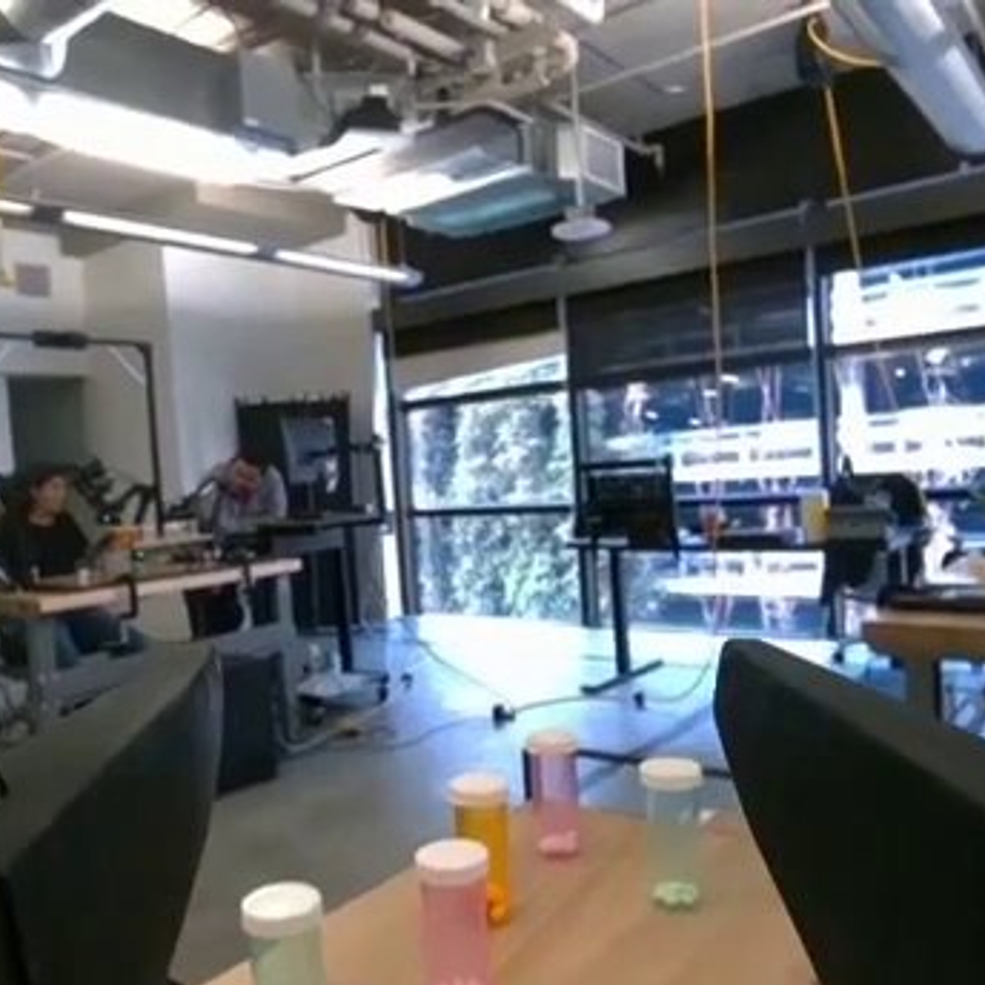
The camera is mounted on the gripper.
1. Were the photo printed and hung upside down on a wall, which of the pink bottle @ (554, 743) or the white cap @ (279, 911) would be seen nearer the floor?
the pink bottle
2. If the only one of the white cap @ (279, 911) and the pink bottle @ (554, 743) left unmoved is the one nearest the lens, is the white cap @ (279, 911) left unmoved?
yes
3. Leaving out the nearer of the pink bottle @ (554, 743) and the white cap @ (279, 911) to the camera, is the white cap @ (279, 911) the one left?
no
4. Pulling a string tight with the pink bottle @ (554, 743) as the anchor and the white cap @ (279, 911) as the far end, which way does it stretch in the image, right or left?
left
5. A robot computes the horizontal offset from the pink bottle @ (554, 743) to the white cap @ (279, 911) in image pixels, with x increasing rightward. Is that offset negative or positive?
negative
